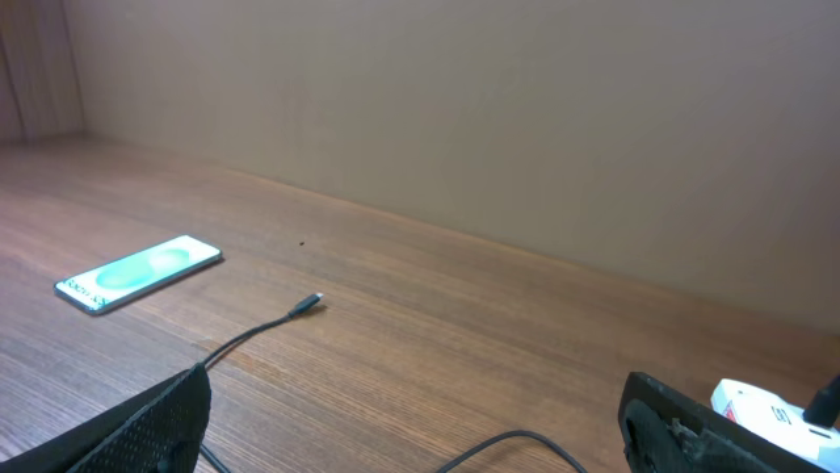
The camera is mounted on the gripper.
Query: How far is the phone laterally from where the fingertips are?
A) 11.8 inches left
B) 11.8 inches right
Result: A) 11.8 inches left
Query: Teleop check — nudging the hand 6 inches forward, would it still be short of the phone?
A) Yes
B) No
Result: A) Yes
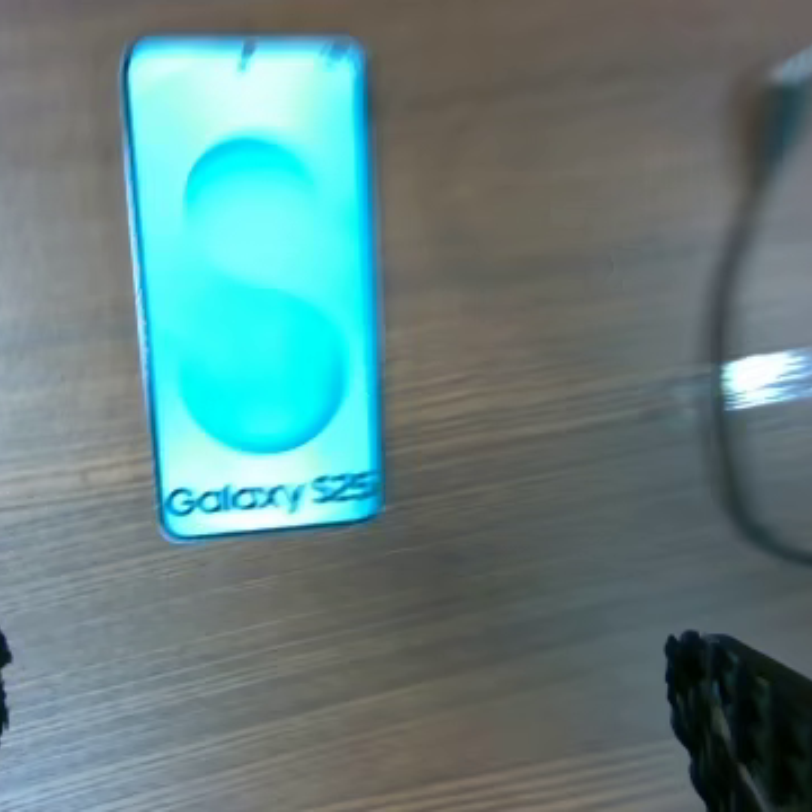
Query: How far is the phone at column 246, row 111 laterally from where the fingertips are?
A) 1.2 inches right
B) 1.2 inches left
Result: B) 1.2 inches left
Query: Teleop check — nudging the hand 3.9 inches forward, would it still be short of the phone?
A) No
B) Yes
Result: B) Yes
